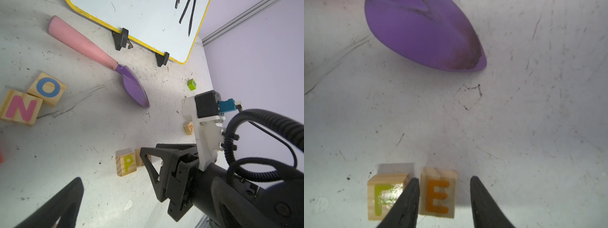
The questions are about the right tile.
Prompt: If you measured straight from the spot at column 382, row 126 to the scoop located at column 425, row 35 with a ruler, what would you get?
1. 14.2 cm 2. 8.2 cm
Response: 2. 8.2 cm

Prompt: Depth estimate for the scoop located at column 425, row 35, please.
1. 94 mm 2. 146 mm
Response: 1. 94 mm

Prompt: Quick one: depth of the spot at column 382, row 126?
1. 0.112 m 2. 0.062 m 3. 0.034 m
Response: 1. 0.112 m

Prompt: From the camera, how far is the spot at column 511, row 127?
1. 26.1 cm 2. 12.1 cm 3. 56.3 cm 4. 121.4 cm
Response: 2. 12.1 cm

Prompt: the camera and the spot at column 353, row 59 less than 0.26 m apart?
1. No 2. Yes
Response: 2. Yes

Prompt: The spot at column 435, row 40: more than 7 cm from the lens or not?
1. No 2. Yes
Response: 2. Yes

